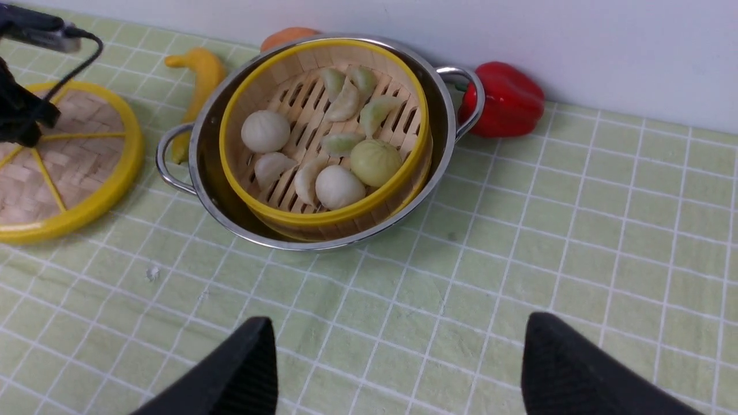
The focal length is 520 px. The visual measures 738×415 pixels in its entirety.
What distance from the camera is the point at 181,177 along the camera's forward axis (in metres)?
0.62

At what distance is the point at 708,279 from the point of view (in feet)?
1.62

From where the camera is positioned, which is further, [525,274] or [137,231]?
[137,231]

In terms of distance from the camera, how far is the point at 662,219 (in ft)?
1.74

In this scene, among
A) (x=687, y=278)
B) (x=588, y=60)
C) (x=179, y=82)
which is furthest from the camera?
(x=179, y=82)

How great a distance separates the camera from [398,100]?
0.53 m

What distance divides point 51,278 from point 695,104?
714 mm

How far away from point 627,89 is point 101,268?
601 millimetres

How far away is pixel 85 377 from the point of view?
1.681ft

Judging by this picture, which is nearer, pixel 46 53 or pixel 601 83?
pixel 601 83

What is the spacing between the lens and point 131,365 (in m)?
0.51

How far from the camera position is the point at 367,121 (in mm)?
507

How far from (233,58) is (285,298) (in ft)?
1.17

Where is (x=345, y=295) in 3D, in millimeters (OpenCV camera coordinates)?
(-35, 79, 526)

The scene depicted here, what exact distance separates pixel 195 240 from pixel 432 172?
0.27m

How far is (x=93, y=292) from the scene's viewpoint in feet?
1.83

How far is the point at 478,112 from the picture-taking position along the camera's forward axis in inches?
20.21

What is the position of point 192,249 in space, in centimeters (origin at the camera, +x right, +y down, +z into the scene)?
(-20.4, 3.5, 57.1)

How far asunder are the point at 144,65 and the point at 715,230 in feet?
2.37

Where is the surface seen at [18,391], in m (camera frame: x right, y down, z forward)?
(-0.355, 0.172, 0.512)

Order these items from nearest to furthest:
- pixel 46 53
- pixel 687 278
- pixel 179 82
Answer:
pixel 687 278
pixel 179 82
pixel 46 53

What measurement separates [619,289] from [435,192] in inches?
8.12
